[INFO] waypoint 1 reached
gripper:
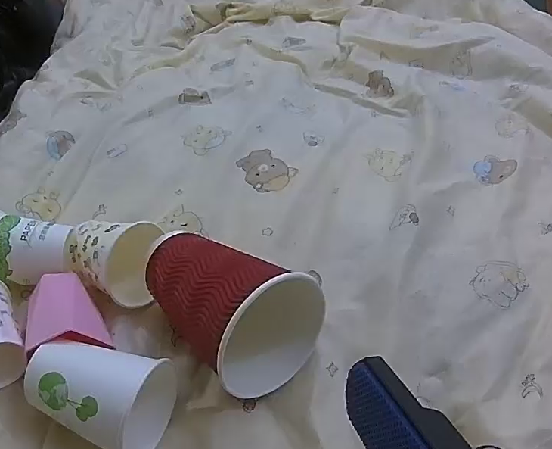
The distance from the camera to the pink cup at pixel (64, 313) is 0.289 meters.
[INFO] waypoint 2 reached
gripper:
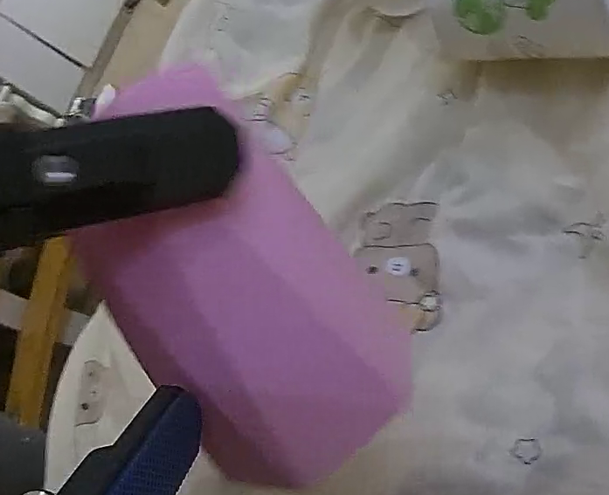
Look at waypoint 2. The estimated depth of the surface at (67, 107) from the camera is 2.332 meters.
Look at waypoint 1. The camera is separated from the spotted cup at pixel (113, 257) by 0.330 meters.
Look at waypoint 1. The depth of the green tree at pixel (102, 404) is 0.231 meters.
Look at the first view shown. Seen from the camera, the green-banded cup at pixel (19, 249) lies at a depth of 0.343 meters.
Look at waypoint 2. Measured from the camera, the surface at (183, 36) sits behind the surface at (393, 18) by 0.082 meters.
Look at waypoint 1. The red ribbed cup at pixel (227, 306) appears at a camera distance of 0.263 meters.
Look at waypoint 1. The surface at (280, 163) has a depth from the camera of 0.496 meters.
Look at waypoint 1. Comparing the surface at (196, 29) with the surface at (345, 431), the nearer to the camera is the surface at (345, 431).
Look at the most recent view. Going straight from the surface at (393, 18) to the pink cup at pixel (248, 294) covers 0.251 meters.
